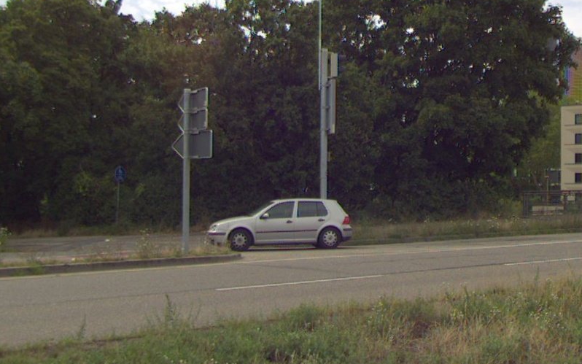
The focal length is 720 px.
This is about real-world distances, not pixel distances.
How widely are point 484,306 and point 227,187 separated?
23.4m

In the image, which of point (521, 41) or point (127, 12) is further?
point (127, 12)

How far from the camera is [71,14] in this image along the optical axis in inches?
1310

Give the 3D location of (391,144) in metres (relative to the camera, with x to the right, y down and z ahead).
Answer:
(4.18, -1.50, 29.53)

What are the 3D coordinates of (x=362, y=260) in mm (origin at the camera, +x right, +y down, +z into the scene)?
(1319, 1375, 13044)

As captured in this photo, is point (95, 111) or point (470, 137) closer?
point (470, 137)

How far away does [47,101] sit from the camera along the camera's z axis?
1229 inches

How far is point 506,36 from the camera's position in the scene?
29439 mm

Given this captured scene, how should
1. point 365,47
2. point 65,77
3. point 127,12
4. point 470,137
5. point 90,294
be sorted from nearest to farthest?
point 90,294, point 470,137, point 65,77, point 365,47, point 127,12

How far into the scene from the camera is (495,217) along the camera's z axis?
83.5 ft

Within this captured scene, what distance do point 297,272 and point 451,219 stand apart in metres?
14.6

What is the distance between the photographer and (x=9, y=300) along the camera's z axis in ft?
28.5

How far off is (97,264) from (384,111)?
19784mm

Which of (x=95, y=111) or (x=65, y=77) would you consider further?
(x=95, y=111)

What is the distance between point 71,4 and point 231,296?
26719mm

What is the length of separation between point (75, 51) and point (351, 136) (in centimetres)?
1263

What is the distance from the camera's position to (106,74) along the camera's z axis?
37060mm

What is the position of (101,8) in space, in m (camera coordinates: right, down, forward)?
(-8.95, -7.94, 34.67)

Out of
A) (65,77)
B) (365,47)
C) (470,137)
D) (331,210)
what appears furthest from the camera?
(365,47)

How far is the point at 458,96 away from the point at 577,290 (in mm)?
22065

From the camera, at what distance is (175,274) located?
11.2 metres

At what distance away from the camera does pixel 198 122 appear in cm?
1515

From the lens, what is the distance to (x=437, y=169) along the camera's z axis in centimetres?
3071
